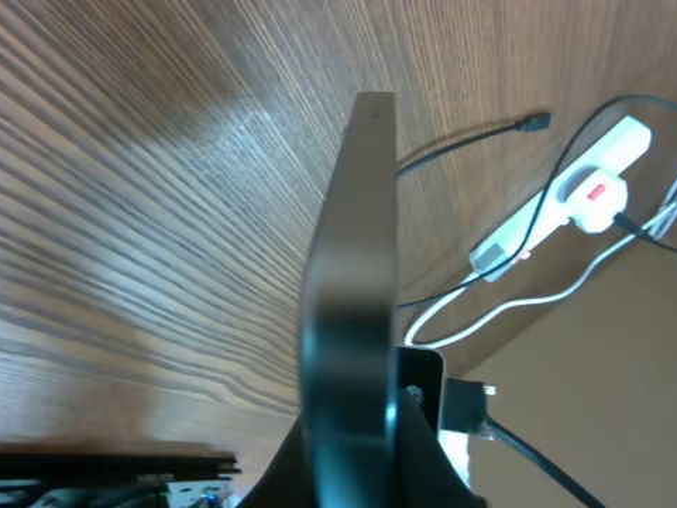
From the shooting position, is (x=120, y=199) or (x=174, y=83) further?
(x=120, y=199)

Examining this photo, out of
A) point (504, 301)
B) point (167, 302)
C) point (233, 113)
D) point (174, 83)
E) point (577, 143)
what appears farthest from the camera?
point (504, 301)

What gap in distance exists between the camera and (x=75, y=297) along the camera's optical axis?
23.9cm

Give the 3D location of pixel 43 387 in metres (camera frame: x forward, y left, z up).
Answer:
(0.275, 0.174, -0.079)

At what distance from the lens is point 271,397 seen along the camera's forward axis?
0.453m

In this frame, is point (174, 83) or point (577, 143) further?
point (577, 143)

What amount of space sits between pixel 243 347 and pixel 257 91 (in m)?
0.213

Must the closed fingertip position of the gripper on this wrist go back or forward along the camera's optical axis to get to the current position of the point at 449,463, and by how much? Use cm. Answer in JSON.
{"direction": "back", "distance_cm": 3.1}

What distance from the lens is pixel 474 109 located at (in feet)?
0.981

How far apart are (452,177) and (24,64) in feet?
0.872

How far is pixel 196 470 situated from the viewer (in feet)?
1.501

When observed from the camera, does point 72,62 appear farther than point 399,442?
Yes

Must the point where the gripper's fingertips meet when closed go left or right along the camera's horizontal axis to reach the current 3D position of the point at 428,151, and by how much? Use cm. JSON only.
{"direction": "right", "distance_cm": 5.7}

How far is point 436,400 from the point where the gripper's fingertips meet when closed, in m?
0.108

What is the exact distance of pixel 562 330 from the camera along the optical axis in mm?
794

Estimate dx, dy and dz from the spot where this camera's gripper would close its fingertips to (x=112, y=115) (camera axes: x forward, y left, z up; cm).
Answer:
(8.9, 9.3, 8.9)

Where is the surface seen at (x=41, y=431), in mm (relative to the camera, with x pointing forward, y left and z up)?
(305, 194, -116)

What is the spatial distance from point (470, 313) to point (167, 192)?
0.466 metres

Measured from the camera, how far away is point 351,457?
0.196 ft

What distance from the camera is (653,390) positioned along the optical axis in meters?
0.707

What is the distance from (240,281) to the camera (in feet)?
0.984

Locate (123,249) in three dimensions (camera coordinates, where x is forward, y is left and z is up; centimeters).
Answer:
(23.4, 10.8, 0.2)

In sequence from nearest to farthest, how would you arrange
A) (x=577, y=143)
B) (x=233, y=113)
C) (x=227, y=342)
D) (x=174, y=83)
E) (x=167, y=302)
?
1. (x=174, y=83)
2. (x=233, y=113)
3. (x=167, y=302)
4. (x=227, y=342)
5. (x=577, y=143)

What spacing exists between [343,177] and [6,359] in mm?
251

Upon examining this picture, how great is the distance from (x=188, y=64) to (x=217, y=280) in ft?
0.453

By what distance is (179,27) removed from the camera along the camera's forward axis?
0.174m

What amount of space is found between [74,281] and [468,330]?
50.4cm
